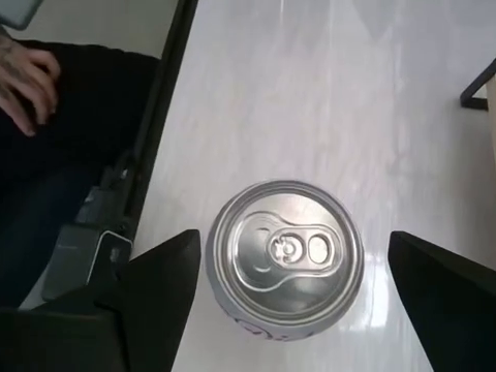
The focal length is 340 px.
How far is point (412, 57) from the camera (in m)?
0.30
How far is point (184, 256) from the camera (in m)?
0.09
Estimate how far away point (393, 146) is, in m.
0.27
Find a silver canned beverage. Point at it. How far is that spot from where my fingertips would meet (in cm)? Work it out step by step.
Where the fingertips would meet: at (298, 245), depth: about 10.9 cm
Silver canned beverage: at (285, 259), depth: about 11.5 cm
Forward = object depth - fingertip depth = 11.5 - 10.9 = 0.6 cm
Right of the fingertips: about -0.4 cm
Down from the fingertips: about 0.6 cm
Straight-line distance = sqrt(forward^2 + right^2 + down^2) = sqrt(0.6^2 + (-0.4)^2 + 0.6^2) = 0.9 cm
